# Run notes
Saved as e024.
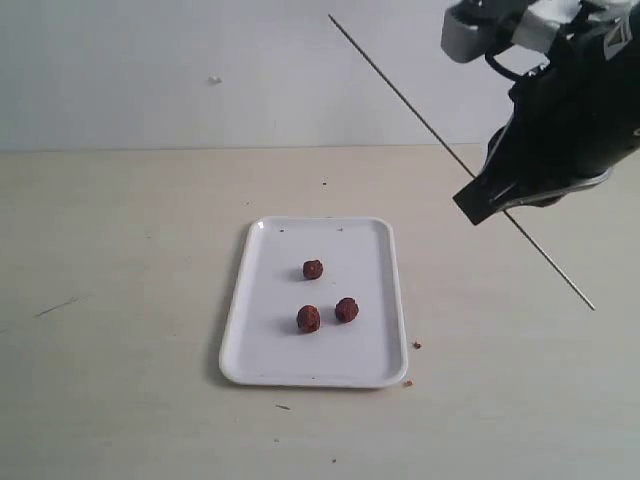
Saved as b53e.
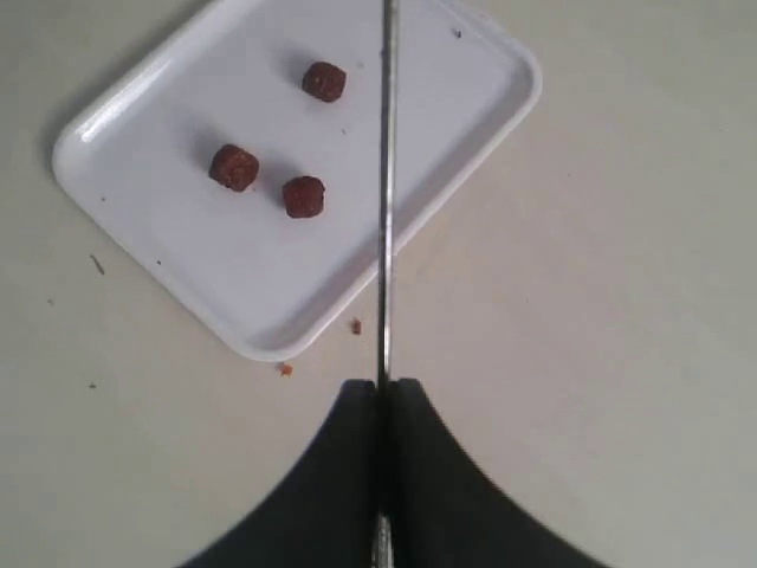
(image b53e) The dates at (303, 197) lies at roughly 0.34 m from the camera.
